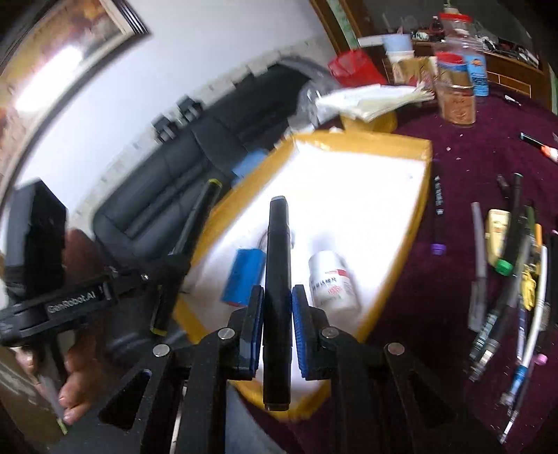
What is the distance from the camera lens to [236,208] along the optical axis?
1.008ft

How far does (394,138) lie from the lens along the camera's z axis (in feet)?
0.762

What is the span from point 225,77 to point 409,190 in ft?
4.582

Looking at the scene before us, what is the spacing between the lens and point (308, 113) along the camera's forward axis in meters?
0.951

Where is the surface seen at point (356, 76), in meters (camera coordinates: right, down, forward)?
(0.387, -0.778, 0.788)

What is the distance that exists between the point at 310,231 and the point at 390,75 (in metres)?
1.455

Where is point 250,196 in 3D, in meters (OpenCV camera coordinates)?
(-0.041, -0.059, 0.317)

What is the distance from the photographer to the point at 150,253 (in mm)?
1006

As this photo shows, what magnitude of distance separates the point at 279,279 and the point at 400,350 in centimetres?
7.9

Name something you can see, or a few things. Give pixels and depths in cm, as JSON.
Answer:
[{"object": "white bottle", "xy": [331, 279], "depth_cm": 15.8}, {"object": "blue cylinder", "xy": [244, 276], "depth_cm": 21.8}]

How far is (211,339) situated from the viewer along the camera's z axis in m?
0.074

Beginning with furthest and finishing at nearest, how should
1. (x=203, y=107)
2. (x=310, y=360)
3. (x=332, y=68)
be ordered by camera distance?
1. (x=203, y=107)
2. (x=332, y=68)
3. (x=310, y=360)

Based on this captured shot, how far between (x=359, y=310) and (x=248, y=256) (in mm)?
130

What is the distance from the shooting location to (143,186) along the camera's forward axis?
950 mm

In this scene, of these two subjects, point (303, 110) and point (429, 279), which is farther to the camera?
point (303, 110)

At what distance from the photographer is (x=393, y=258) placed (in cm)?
18.0

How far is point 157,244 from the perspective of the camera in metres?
1.014

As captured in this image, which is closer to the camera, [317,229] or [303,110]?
[317,229]
